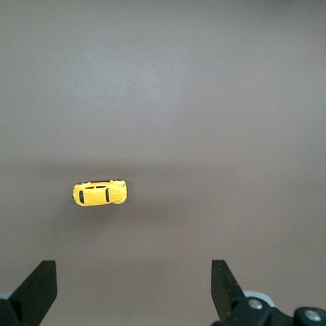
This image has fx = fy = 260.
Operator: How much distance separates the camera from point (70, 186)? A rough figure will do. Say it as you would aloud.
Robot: fifty-three centimetres
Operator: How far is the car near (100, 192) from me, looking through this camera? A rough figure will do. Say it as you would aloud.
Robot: fifty centimetres
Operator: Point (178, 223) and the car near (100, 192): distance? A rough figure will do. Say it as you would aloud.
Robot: nineteen centimetres
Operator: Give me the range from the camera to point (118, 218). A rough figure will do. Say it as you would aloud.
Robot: fifty-five centimetres
